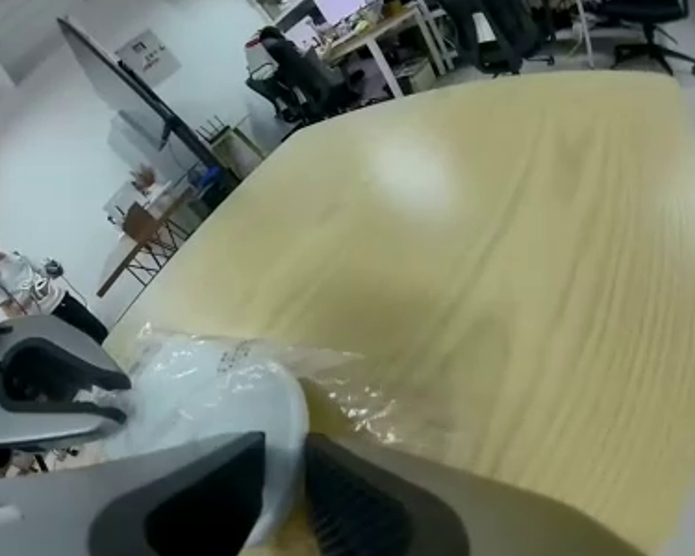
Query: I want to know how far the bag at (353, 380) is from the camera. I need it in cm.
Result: 13.6
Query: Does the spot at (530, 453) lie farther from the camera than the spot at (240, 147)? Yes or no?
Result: no
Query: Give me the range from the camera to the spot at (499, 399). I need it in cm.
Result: 10.0
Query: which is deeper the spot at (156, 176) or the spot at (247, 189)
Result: spot at (156, 176)
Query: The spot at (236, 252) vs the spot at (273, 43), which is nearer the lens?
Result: spot at (236, 252)
